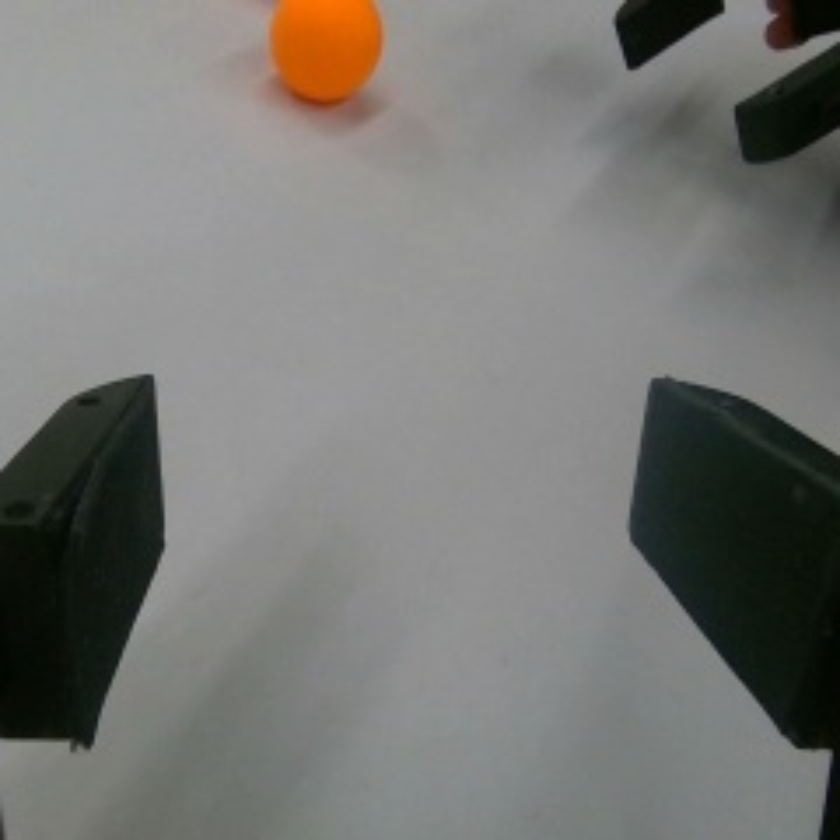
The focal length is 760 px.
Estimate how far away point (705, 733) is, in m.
0.161
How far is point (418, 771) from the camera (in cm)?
14.6
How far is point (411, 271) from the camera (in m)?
0.233
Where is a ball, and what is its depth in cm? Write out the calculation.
Position in the image: (327, 43)
Opposite edges: (271, 54), (383, 54)
Size in the image = 383 - 271 = 112 px
True size ~ 3.9 cm
Depth = focal length * true size / size in the image = 760 * 3.9 / 112 = 26.5 cm
